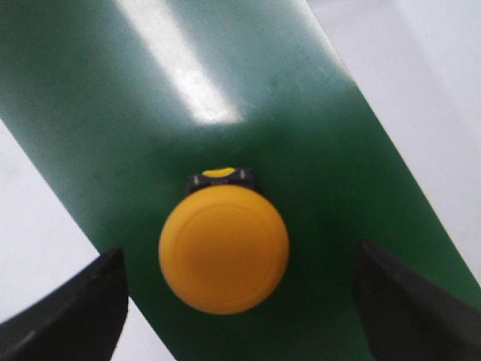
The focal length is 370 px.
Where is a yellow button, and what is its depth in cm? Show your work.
Pixel: (224, 242)
Endpoints: (158, 249), (288, 249)
Size in pixels = 288 - 158 = 130 px
Real size ≈ 4.4 cm
Distance = focal length * real size / size in pixels = 370 * 4.4 / 130 = 12.5 cm
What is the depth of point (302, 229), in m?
0.185
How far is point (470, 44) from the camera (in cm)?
24.9
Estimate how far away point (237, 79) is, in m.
0.178
